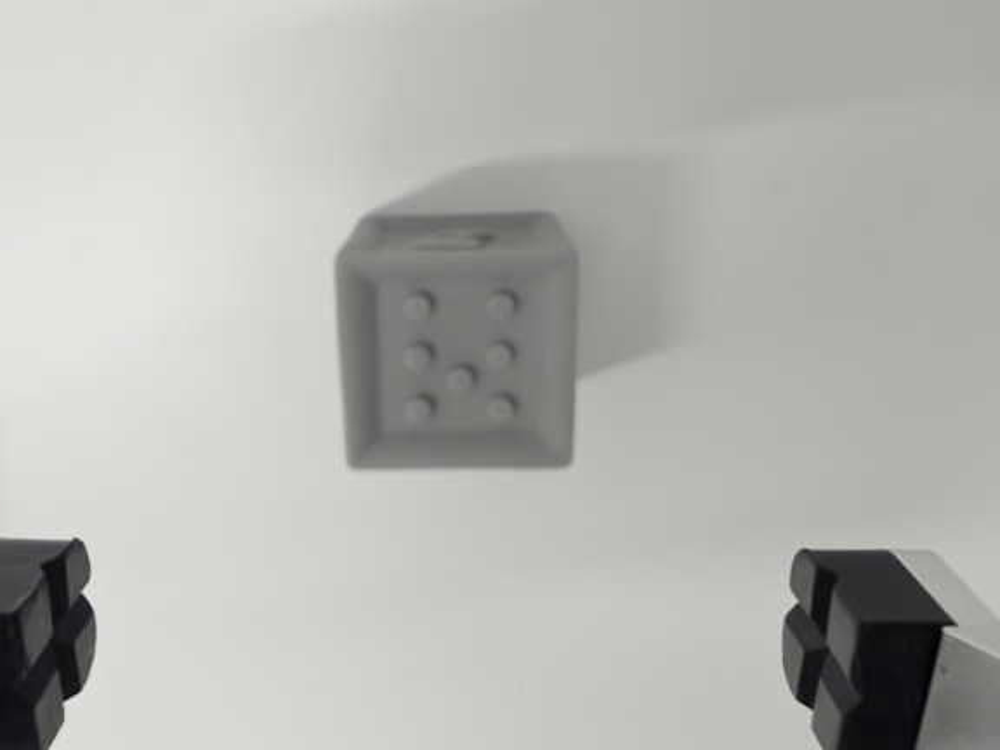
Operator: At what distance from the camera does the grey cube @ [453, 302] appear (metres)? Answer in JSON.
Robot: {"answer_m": 0.204}
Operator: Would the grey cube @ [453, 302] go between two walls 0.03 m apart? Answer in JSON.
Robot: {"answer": false}
